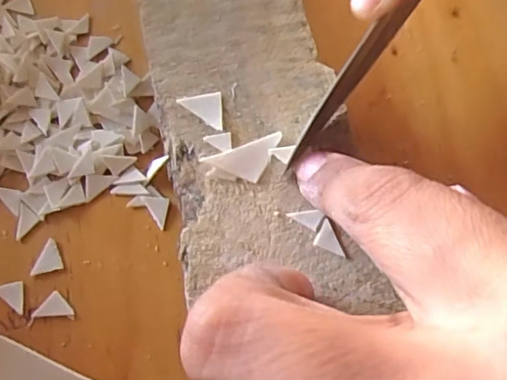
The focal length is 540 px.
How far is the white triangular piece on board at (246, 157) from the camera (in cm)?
15.0
